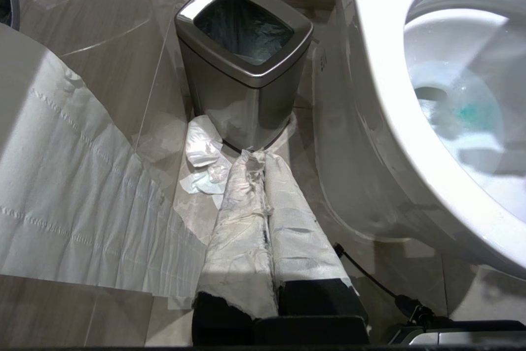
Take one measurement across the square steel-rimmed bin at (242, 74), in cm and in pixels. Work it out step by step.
Physical size ≈ 21.4 cm
Edge pixels: (188, 74), (300, 74)
Apparent size = 300 − 188 = 112 px
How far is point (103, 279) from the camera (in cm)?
21.0
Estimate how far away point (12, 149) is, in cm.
12.7
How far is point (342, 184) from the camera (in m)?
0.66
